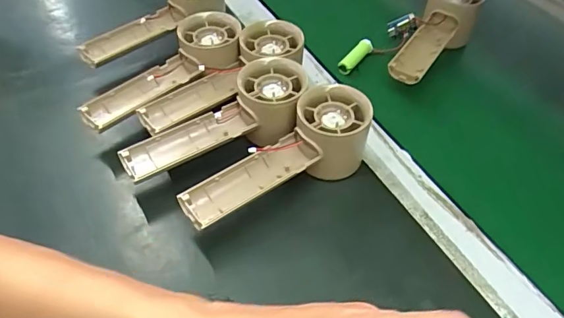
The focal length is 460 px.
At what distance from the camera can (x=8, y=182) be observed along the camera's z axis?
0.375m

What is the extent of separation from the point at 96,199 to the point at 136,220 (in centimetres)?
4.0

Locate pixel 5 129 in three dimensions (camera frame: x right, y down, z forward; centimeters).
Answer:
(-24.2, -2.6, 40.6)

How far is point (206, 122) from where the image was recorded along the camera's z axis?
37.8 cm

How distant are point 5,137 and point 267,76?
234mm

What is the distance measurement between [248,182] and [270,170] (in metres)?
0.020

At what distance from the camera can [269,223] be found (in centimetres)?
35.6

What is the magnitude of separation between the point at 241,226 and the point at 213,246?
0.090 ft

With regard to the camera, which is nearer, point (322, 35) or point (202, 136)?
point (202, 136)

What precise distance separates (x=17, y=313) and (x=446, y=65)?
48.8cm

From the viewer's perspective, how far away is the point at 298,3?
148.5 centimetres

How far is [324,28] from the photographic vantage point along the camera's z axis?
1.538 metres

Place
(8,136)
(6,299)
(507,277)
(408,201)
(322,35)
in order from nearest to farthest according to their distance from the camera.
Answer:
(6,299) → (507,277) → (408,201) → (8,136) → (322,35)

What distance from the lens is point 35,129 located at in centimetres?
40.3

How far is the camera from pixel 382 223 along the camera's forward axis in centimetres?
34.2

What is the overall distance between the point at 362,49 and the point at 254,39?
127 mm

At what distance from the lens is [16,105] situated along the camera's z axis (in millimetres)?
421

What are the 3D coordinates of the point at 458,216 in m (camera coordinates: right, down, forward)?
(0.136, 0.044, 0.356)

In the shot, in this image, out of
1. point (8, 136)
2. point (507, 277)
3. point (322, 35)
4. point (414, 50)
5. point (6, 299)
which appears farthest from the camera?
point (322, 35)

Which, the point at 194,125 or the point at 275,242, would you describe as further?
the point at 194,125

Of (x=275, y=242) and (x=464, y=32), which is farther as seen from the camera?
(x=464, y=32)

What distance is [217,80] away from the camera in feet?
1.354

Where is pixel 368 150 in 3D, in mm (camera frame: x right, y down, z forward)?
(73, -7, 390)
